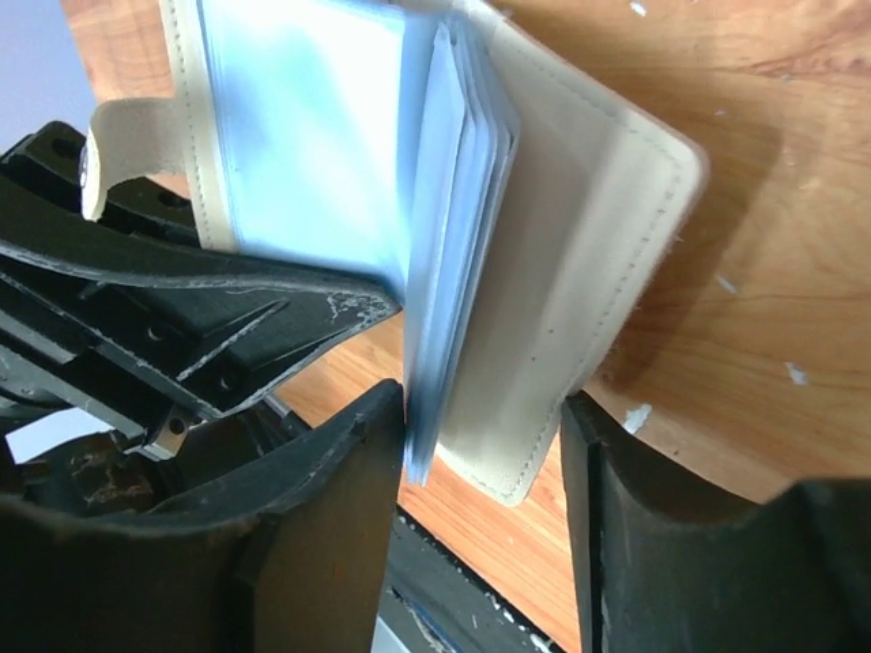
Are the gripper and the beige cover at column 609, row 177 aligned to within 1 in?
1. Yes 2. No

2

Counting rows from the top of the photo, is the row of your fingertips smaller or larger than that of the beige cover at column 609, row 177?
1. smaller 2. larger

2

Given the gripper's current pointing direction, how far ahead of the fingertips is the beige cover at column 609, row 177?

0.8 cm

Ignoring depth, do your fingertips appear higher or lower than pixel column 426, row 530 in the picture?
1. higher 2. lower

1

